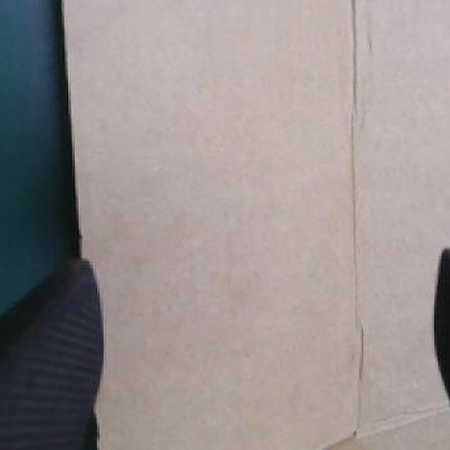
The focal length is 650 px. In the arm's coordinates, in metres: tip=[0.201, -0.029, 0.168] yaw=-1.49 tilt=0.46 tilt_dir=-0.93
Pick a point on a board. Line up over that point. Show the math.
Board: at (217, 112)
Where the gripper would land: (148, 194)
Error right in the picture ≈ 0.025 m
Error up in the picture ≈ 0.025 m
Picture right, in the arm's axes = (cos(yaw), sin(yaw)) = (cos(-1.49), sin(-1.49)) = (0.081, -0.997)
Picture up, in the arm's axes = (-sin(yaw), cos(yaw)) = (0.997, 0.081)
Move = error right × picture right + error up × picture up = 0.025 × (0.081, -0.997) + 0.025 × (0.997, 0.081) = (0.027, -0.023) m
New position = tip + move = (0.201, -0.029) + (0.027, -0.023) = (0.228, -0.052) m
Length of the move = √(0.027² + (-0.023)²) = 0.035 m
Already lined up (within 0.02 m)? 0.035 ≥ 0.02, so no
